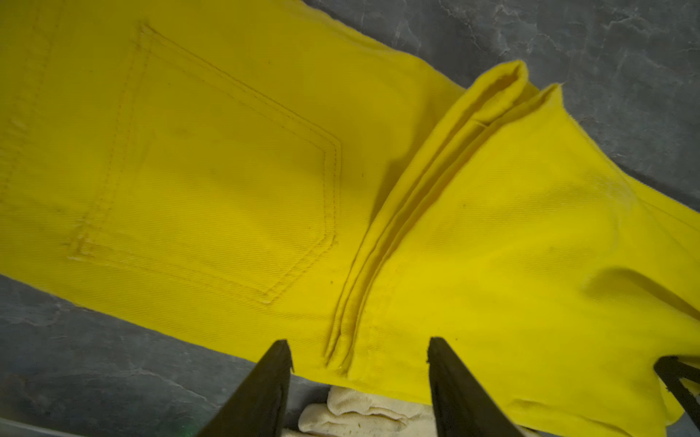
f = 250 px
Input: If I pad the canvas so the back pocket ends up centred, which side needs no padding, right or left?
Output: Right
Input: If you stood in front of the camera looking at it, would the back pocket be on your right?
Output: Yes
